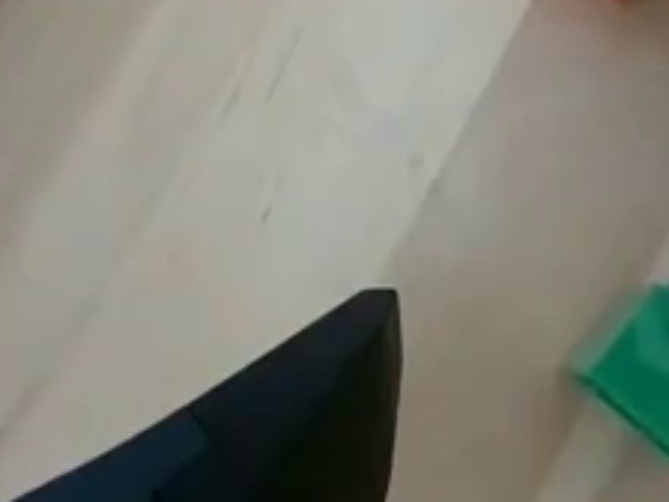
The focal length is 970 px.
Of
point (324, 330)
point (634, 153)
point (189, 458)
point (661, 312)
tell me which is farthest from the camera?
point (634, 153)

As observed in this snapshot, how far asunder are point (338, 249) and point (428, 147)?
0.027 m

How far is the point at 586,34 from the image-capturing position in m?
0.196

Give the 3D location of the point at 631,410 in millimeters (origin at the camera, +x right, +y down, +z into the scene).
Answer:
(50, 27, 159)

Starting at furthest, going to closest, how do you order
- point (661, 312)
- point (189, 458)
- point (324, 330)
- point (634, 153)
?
1. point (634, 153)
2. point (661, 312)
3. point (324, 330)
4. point (189, 458)

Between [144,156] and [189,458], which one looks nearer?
[189,458]

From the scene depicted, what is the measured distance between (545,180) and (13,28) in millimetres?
113

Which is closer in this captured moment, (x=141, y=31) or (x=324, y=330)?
(x=324, y=330)

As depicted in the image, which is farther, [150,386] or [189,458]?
[150,386]

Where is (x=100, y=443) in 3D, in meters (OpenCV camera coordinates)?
(-0.043, 0.036, 0.199)

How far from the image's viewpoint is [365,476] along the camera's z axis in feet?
0.305

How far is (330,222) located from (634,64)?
0.072m

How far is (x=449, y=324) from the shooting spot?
19.4 cm

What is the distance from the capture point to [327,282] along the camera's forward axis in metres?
0.197

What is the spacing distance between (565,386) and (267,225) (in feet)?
0.223

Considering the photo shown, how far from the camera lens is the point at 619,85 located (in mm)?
195

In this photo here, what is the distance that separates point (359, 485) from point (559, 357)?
10.9 cm

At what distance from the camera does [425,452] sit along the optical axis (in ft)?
0.632

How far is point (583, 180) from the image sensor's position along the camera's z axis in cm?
19.4

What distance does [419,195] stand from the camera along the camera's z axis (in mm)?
197

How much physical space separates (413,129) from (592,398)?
0.214 feet

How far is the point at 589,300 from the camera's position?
0.192 m

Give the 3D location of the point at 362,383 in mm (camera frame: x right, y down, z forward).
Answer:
(3, 12, 89)
